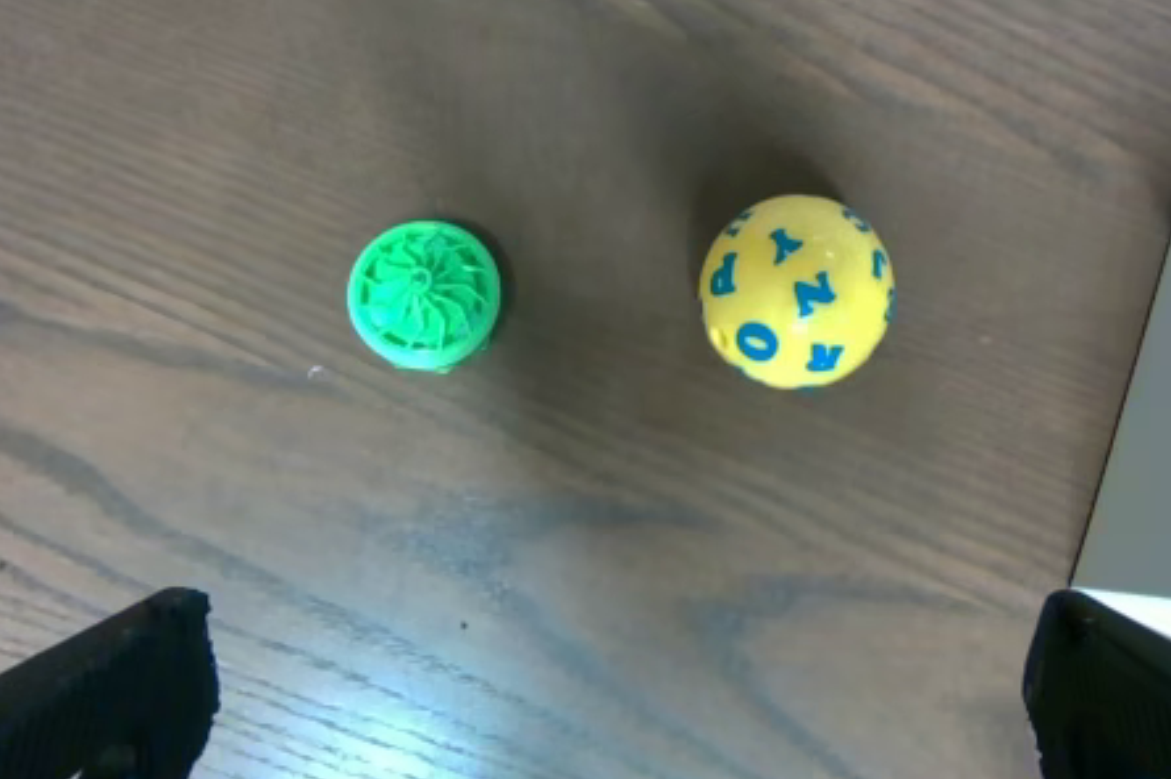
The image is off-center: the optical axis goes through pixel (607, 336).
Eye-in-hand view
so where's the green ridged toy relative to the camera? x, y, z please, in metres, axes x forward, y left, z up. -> 0.289, 0.062, 0.015
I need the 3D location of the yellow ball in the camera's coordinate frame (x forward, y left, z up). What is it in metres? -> 0.263, -0.058, 0.020
